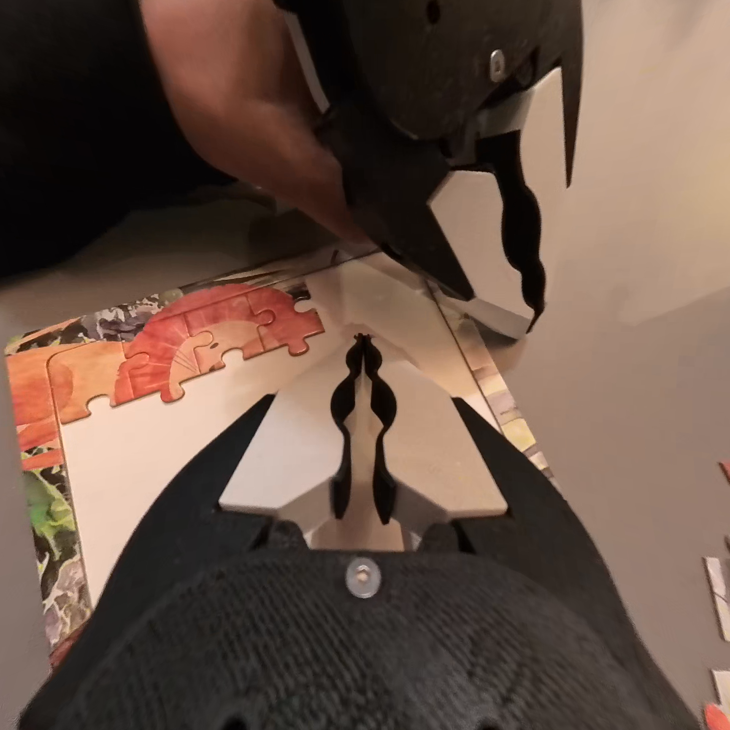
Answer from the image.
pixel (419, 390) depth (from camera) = 10 cm
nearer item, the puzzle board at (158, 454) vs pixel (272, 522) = pixel (272, 522)
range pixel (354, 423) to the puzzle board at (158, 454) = 9 cm
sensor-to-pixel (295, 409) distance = 9 cm
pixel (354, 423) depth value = 15 cm
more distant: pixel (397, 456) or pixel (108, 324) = pixel (108, 324)
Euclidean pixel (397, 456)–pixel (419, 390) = 3 cm
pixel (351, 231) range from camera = 11 cm
